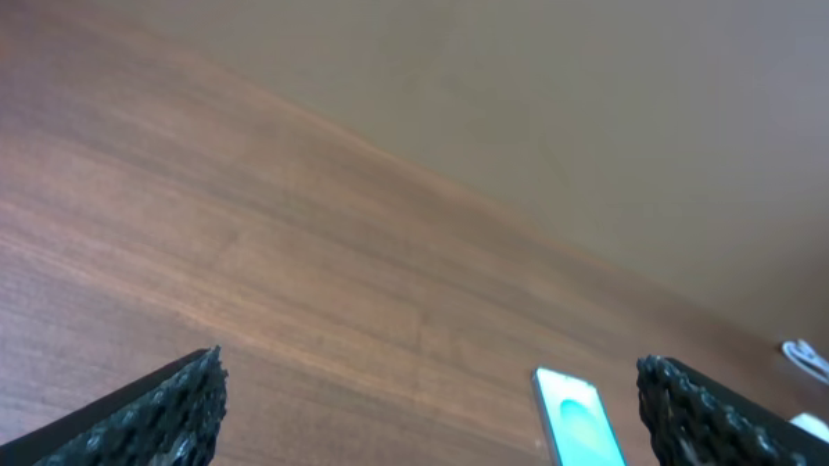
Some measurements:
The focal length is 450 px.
Compared with the fingertips, the phone sits off to the side by 4.4 inches right.
The phone sits 13.7 inches from the camera.
Pointing the TCP at the phone means moving it in the image down.
